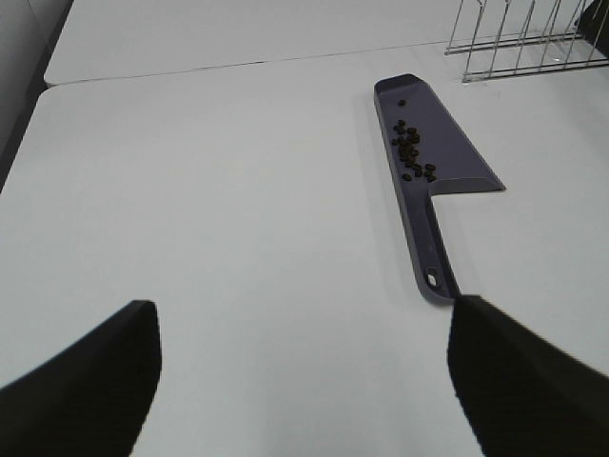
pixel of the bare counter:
(210, 190)
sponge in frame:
no
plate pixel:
no plate in view
